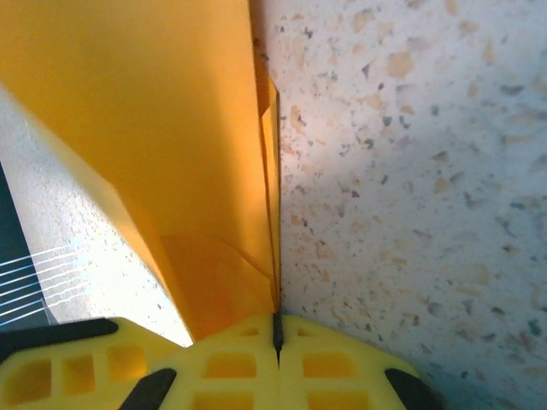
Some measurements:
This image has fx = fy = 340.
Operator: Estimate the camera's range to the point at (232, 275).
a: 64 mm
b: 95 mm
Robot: b
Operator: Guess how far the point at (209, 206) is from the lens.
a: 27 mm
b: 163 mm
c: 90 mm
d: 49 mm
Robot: c
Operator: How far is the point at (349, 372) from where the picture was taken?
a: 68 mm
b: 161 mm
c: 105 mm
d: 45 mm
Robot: a
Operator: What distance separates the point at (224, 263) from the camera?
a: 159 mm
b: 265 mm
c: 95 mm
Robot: c
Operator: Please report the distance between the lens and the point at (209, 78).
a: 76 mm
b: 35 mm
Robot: a
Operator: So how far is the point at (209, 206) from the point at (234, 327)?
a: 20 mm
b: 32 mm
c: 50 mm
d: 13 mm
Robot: b
